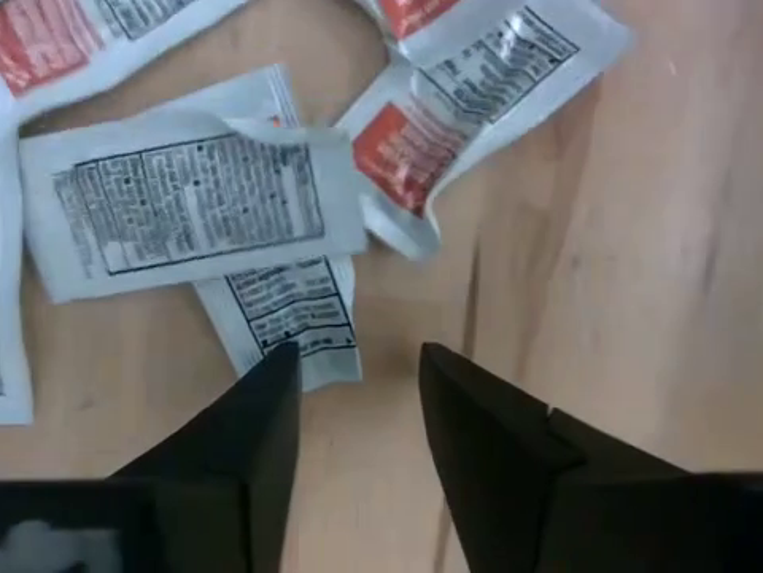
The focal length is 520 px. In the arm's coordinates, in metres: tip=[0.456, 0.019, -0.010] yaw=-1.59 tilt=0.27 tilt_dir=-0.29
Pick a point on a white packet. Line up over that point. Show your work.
White packet: at (285, 311)
Where the gripper would land: (371, 373)
Error right in the image ≈ -0.018 m
Error up in the image ≈ 0.014 m
Image right, in the arm's axes = (cos(yaw), sin(yaw)) = (cos(-1.59), sin(-1.59)) = (-0.019, -1.000)
Image up, in the arm's axes = (-sin(yaw), cos(yaw)) = (1.000, -0.019)
Move = error right * image right + error up * image up = -0.018 * (-0.019, -1.000) + 0.014 * (1.000, -0.019) = (0.014, 0.018) m
New position = tip + move = (0.456, 0.019) + (0.014, 0.018) = (0.470, 0.037) m
Distance to move = sqrt(0.014^2 + 0.018^2) = 0.023 m
Lined up to begin with (within 0.02 m)? 0.023 >= 0.02, so no
